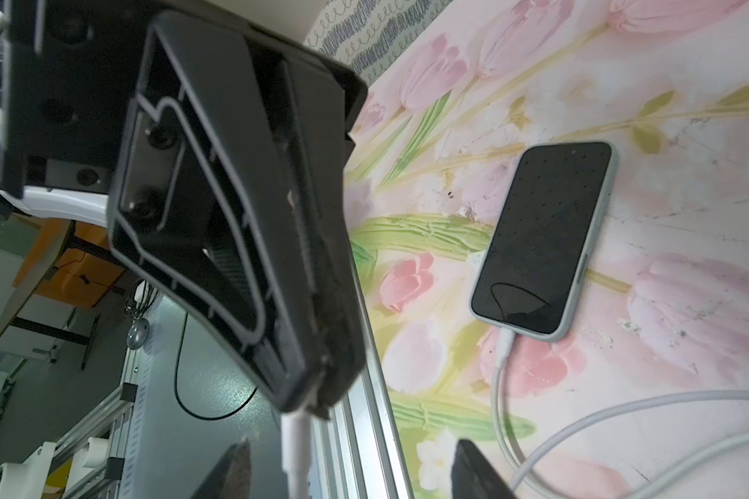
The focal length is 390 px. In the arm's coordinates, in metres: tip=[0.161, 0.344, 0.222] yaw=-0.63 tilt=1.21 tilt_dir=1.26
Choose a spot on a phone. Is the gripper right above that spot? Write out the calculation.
Phone: pixel (546, 232)
Where the gripper would land: (348, 464)
Gap right in the image ≈ 0.033 m
Gap up in the image ≈ 0.167 m
Image right, in the arm's axes = (cos(yaw), sin(yaw)) = (cos(-0.63), sin(-0.63)) = (0.808, -0.589)
Image up, in the arm's axes = (-sin(yaw), cos(yaw)) = (0.589, 0.808)
Move = gap right × image right + gap up × image up = 0.033 × (0.808, -0.589) + 0.167 × (0.589, 0.808) = (0.125, 0.115) m
New position = tip + move = (0.161, 0.344) + (0.125, 0.115) = (0.286, 0.459) m
Length of the move = √(0.125² + 0.115²) = 0.170 m
Lined up (within 0.02 m)? 0.170 ≥ 0.02, so no
